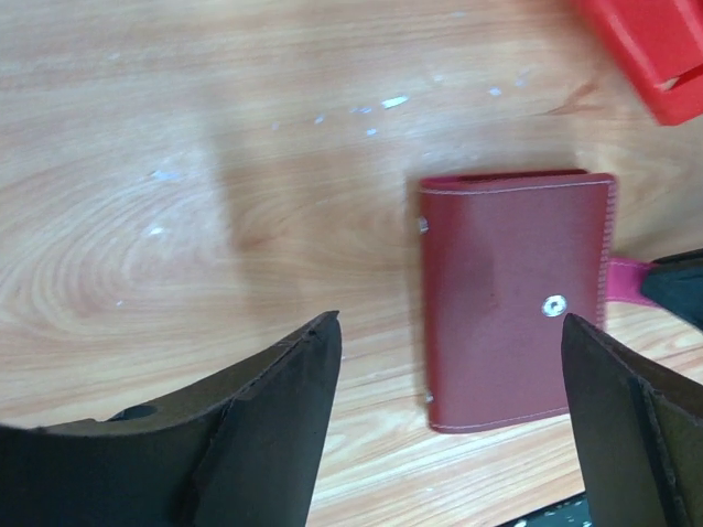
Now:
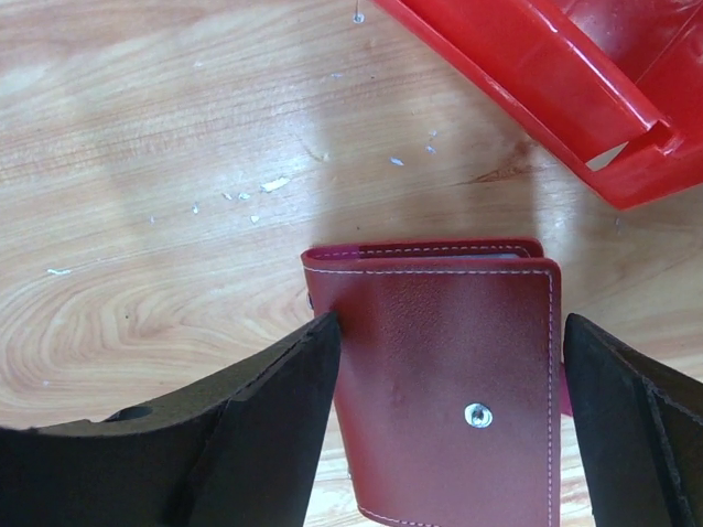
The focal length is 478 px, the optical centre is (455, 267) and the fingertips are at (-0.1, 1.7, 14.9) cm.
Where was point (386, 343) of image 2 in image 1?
[482, 250]
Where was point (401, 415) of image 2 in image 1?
[489, 315]
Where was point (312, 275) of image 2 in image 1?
[426, 196]
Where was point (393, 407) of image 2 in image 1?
[483, 309]
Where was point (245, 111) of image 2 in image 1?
[380, 34]
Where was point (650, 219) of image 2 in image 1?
[658, 154]
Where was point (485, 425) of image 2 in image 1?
[559, 313]
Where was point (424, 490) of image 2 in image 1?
[504, 381]
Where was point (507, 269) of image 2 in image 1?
[579, 181]
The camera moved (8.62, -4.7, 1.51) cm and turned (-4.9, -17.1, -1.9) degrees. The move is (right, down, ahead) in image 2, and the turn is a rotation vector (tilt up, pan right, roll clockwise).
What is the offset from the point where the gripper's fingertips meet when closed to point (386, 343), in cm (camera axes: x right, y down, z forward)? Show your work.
Match in image 1: (482, 250)
Lens distortion: small
Without the rotation = (482, 250) rotated by (4.9, 17.1, 1.9) degrees = (634, 210)
Shift in x = 634 - 386 = 248 px
Pixels from centre = 634 - 455 = 179 px
Depth = (focal length * move right - pixels from centre * move ahead) / shift = (478 * 8.62 - 179 * 1.51) / 248 = (4120.36 - 270.29) / 248 = 3850.07 / 248 = 15.5 cm
Right of the camera = (x - centre x) * depth / focal length = (386 - 455) * 15.5 / 478 = -2.2 cm
Down from the camera = (y - centre y) * depth / focal length = (343 - 267) * 15.5 / 478 = 2.5 cm
Offset = (right, down, depth) - fingertips = (-2.2, 2.5, 15.5) - (-0.1, 1.7, 14.9) = (-2.1, 0.8, 0.6) cm
Between the fingers? maybe
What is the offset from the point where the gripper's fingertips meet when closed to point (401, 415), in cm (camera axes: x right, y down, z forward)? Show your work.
Match in image 1: (489, 315)
Lens distortion: small
Without the rotation = (489, 315) rotated by (4.9, 17.1, 1.9) degrees = (638, 279)
Shift in x = 638 - 401 = 237 px
Pixels from centre = 638 - 455 = 183 px
Depth = (focal length * move right - pixels from centre * move ahead) / shift = (478 * 8.62 - 183 * 1.51) / 237 = (4120.36 - 276.33) / 237 = 3844.03 / 237 = 16.2 cm
Right of the camera = (x - centre x) * depth / focal length = (401 - 455) * 16.2 / 478 = -1.8 cm
Down from the camera = (y - centre y) * depth / focal length = (415 - 267) * 16.2 / 478 = 5.0 cm
Offset = (right, down, depth) - fingertips = (-1.8, 5.0, 16.2) - (-0.1, 1.7, 14.9) = (-1.7, 3.3, 1.3) cm
Between the fingers? no
